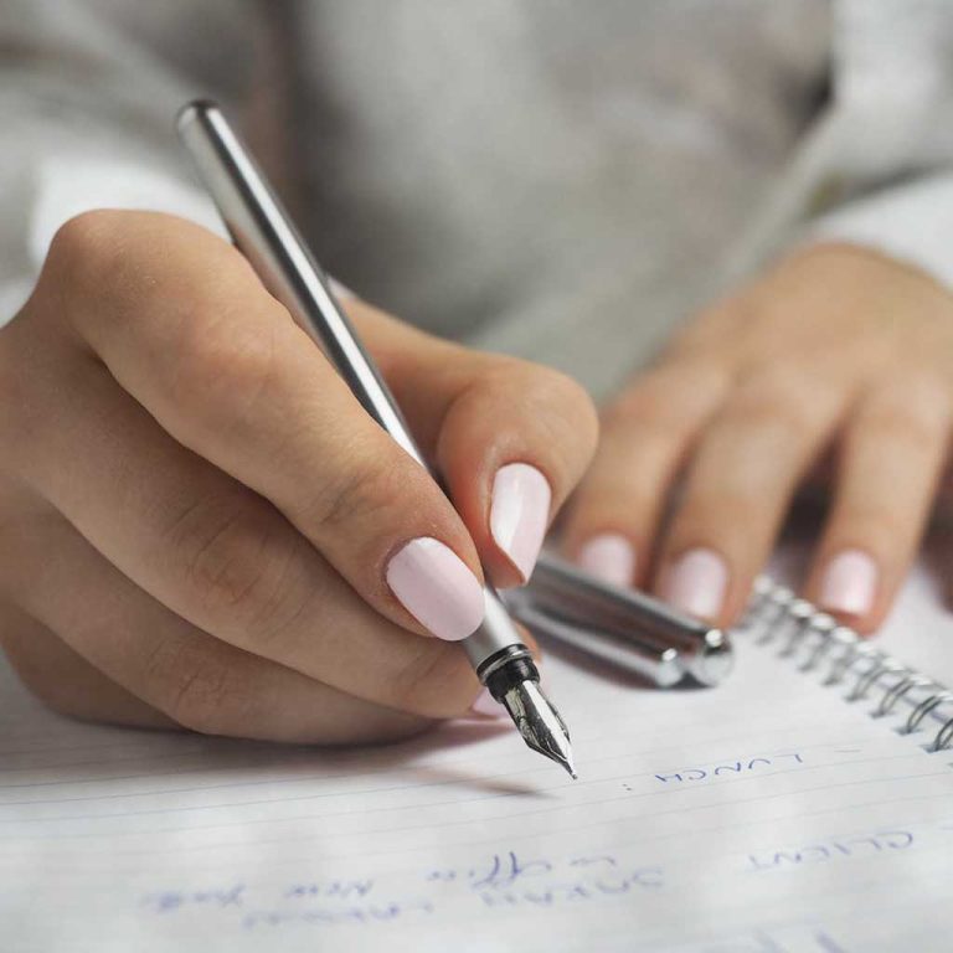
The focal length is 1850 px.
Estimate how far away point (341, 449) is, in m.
0.260
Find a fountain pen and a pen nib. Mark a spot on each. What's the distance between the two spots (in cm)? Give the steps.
Fountain pen: pixel (365, 382), depth: about 28.5 cm
Pen nib: pixel (540, 724), depth: about 26.2 cm
Gap across the image: about 5.6 cm
Depth gap = 28.5 - 26.2 = 2.3 cm
Total distance = sqrt(gap across the image^2 + depth gap^2) = sqrt(5.6^2 + 2.3^2) = 6.1 cm
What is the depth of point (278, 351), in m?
0.263
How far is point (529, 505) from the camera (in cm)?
28.4
